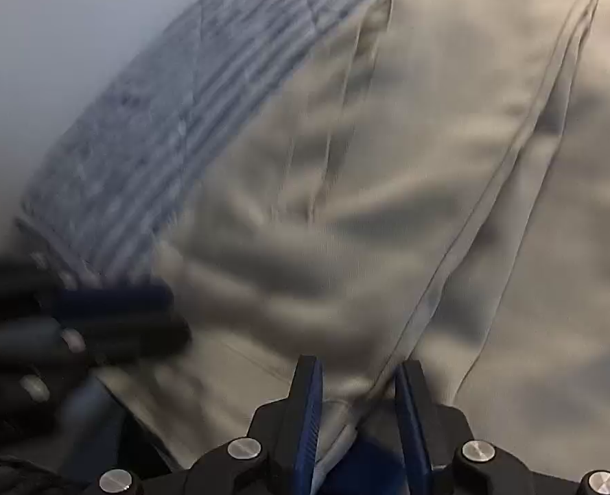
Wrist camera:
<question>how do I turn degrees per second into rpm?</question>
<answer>Divide the degrees per second by 6 to get rpm.</answer>
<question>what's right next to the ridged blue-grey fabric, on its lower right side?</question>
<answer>creased beige fabric</answer>
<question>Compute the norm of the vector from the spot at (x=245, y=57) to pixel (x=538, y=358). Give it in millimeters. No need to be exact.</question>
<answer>About 260 millimetres, straight-line.</answer>
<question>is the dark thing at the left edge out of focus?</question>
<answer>yes, it's blurry</answer>
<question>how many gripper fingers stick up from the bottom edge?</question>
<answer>two</answer>
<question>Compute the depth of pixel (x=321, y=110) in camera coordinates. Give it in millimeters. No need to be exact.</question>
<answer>About 167 millimetres.</answer>
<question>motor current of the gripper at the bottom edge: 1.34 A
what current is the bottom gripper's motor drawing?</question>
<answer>It's drawing 1.34 A.</answer>
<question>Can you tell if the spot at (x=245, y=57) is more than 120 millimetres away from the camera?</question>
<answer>Yes</answer>
